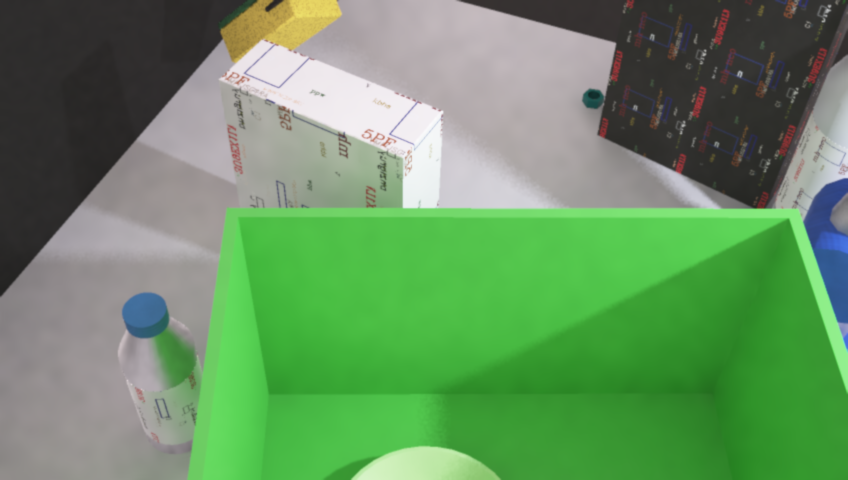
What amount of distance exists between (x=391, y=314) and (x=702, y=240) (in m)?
0.227

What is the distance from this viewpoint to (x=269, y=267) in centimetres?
71.2

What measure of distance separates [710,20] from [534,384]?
347 millimetres

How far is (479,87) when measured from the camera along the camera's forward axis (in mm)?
1092

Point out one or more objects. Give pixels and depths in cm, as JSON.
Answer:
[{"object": "bottle", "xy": [161, 372], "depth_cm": 72.1}]

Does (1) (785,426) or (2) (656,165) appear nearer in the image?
(1) (785,426)

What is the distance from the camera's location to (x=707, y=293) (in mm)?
743

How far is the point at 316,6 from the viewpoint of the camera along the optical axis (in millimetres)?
922

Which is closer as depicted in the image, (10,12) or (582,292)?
(582,292)

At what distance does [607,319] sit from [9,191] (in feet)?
1.658

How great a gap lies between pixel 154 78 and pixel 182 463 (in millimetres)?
413

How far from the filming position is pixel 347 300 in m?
0.742

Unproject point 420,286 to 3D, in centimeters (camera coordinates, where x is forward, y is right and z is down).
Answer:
(73.1, -0.2, 3.3)

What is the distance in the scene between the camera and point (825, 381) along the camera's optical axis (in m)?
0.624

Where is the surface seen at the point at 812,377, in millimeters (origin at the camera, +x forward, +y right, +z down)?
(643, 243, 86)

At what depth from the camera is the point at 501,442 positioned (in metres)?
0.812

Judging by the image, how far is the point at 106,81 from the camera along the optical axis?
94.9 cm

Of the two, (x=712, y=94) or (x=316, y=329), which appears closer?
(x=316, y=329)
